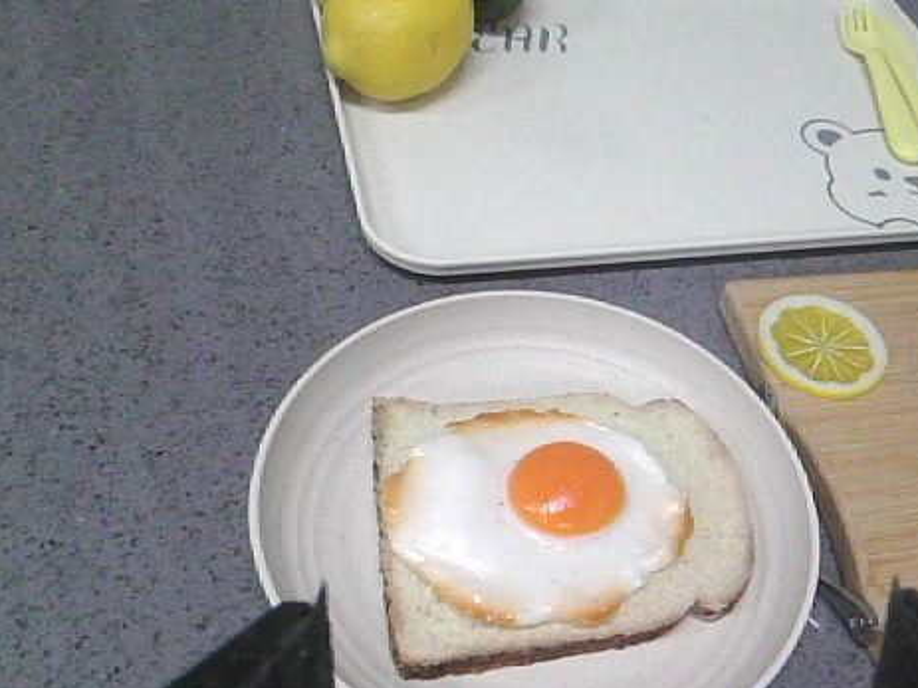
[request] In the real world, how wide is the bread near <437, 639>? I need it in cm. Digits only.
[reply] 13.2
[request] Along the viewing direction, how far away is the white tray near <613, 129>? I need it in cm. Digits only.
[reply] 52.4
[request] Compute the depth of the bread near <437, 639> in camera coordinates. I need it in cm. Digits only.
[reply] 31.1
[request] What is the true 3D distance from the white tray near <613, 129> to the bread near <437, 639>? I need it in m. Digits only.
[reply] 0.318
